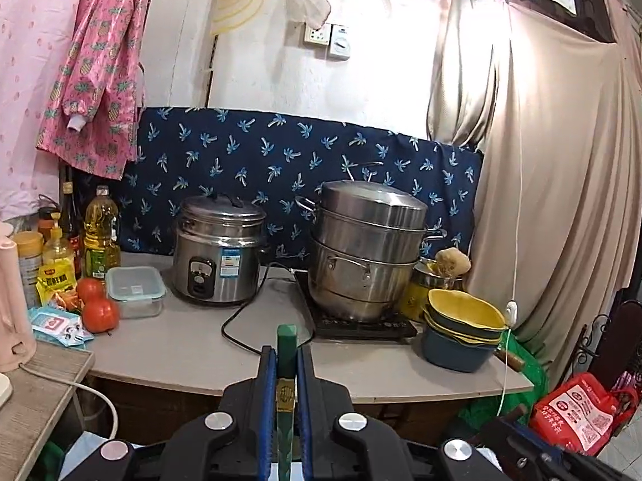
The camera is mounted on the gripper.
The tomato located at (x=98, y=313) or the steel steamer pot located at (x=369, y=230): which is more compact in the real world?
tomato

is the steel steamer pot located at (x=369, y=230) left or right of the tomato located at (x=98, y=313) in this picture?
right

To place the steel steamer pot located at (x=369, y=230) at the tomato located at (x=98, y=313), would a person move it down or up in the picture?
down

